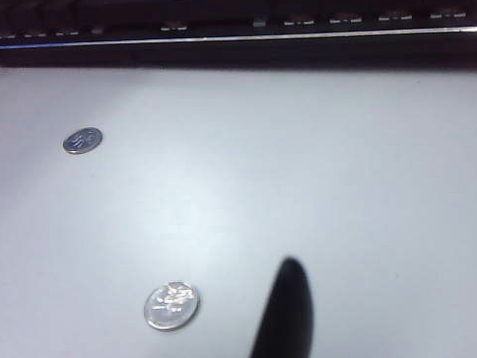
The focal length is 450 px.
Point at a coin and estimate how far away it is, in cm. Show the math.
Position in the image: (170, 306)
Endpoints: (151, 325), (191, 286)
Size in pixels = sqrt((191 - 151)^2 + (325 - 286)^2) = 56 px
Actual size ≈ 1.8 cm
Distance from the camera = focal length * actual size / size in pixels = 450 * 1.8 / 56 = 14.5 cm
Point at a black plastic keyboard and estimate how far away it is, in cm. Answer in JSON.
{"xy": [41, 22], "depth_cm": 25.9}
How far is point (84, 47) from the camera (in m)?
0.255
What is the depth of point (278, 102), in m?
0.221
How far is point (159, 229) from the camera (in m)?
0.174
